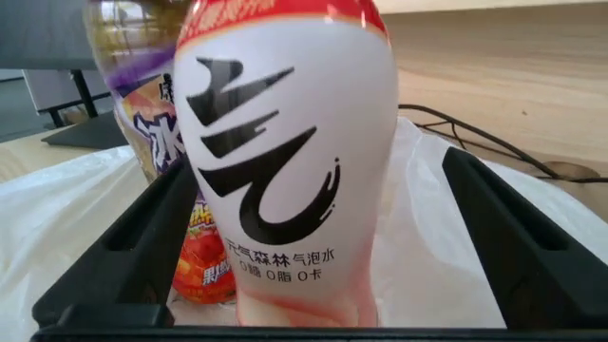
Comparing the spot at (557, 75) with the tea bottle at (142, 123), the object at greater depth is the spot at (557, 75).
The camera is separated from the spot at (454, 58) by 374 millimetres.
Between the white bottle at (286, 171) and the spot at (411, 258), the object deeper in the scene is the spot at (411, 258).
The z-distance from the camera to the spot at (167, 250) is 88 millimetres.
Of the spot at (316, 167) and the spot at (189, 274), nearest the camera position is the spot at (316, 167).
